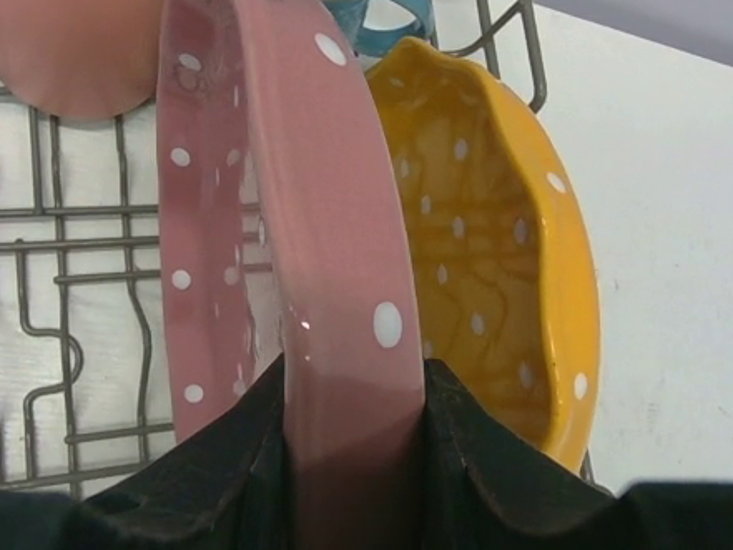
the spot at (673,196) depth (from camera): 461mm.
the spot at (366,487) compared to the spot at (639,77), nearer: The spot at (366,487).
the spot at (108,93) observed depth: 313mm.
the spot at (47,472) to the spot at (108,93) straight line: 164mm.
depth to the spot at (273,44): 118mm.
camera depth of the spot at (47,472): 305mm.
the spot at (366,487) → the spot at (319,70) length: 67mm.
